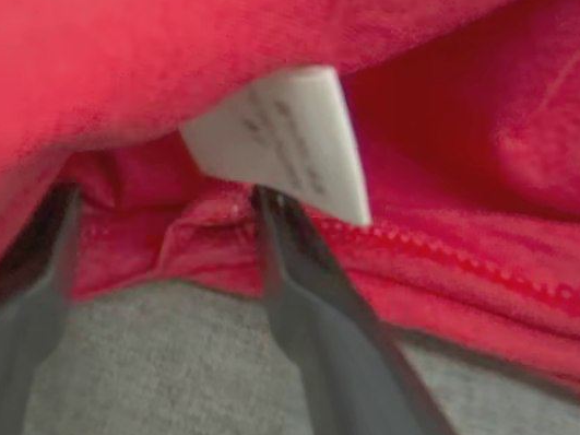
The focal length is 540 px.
Q: What's the camera's distance to the surface at [457, 278]?
a. 112mm b. 208mm c. 384mm
A: a.
Q: Is the distance from the camera to the surface at [193, 230] smaller than the distance from the camera to the surface at [44, 295]?
a. No b. Yes
A: a.
Q: How far is the surface at [536, 357] from me, looking through this camera?
a. 115mm b. 56mm c. 81mm d. 166mm
A: a.
